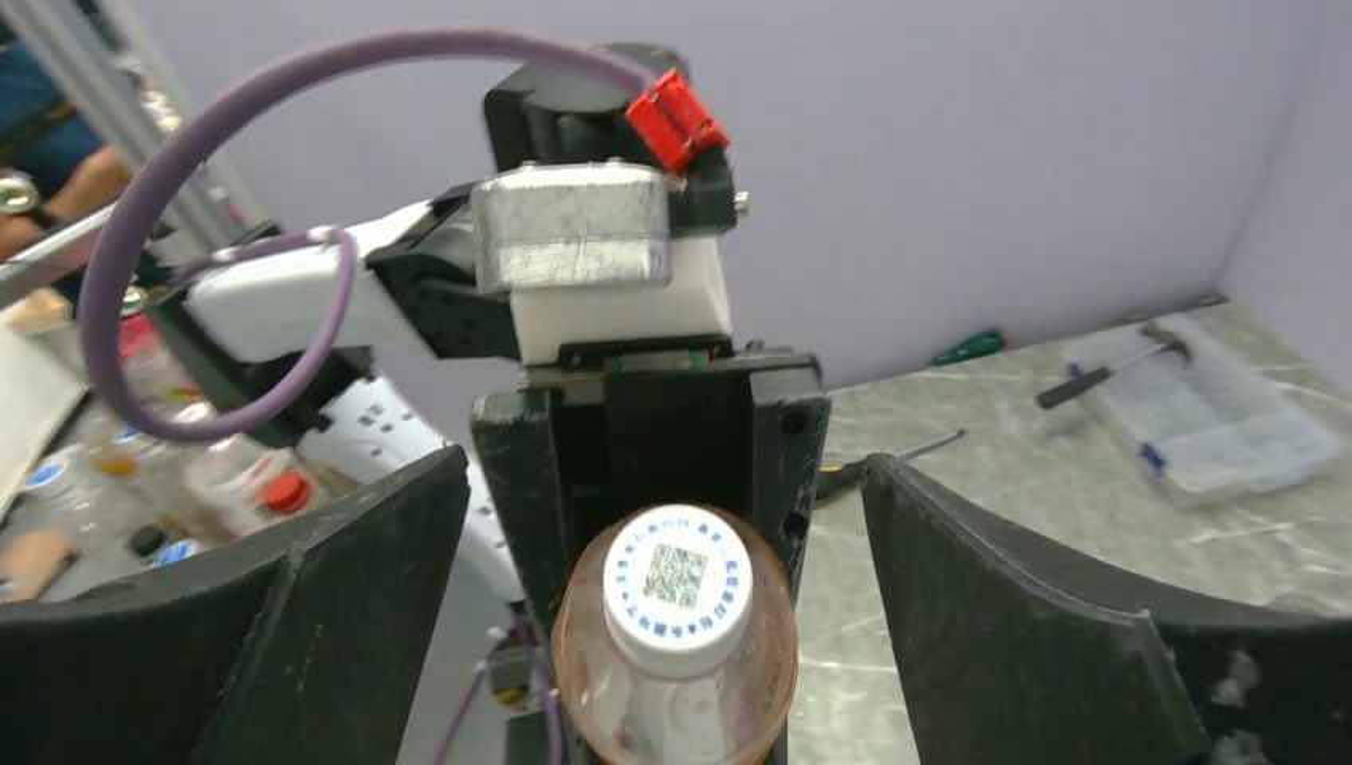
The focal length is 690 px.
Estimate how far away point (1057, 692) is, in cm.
6.7
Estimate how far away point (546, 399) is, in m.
0.185
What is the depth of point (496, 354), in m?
0.302
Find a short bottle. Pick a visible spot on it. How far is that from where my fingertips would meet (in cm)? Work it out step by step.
Where the fingertips would meet: at (661, 466), depth ≈ 14.9 cm
Short bottle: at (673, 630), depth ≈ 12.9 cm
Forward = object depth − fingertip depth = 12.9 − 14.9 = -2.0 cm
Right of the fingertips ≈ 0.3 cm
Down from the fingertips ≈ 2.8 cm
Straight-line distance = √(forward² + right² + down²) = √((-2.0)² + 0.3² + 2.8²) = 3.5 cm
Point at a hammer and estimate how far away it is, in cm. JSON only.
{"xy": [1081, 383], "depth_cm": 67.3}
